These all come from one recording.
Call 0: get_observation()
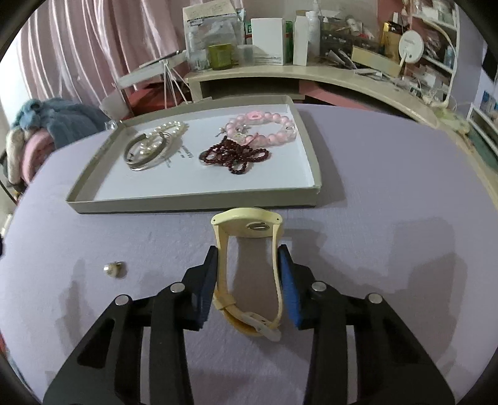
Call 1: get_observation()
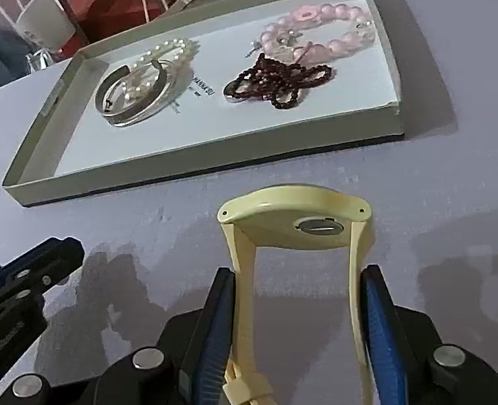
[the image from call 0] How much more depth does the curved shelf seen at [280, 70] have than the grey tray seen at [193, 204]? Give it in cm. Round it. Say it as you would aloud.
Thirty-five centimetres
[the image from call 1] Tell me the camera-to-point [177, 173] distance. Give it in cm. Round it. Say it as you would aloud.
Twenty-six centimetres
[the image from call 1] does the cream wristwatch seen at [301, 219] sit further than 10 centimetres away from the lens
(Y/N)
Y
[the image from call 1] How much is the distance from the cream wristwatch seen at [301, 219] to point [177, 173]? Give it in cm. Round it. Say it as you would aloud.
Fifteen centimetres
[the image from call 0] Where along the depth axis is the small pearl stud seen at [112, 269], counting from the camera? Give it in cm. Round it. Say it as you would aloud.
Thirteen centimetres
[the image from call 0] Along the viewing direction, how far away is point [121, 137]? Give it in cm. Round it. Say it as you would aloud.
Twenty-eight centimetres
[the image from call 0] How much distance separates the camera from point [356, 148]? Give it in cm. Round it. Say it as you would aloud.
Twenty-one centimetres
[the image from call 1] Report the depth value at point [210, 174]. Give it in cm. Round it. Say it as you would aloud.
Twenty-six centimetres
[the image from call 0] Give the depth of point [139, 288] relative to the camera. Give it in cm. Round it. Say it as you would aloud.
Thirteen centimetres
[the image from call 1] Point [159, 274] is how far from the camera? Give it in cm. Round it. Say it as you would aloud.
Twenty-three centimetres
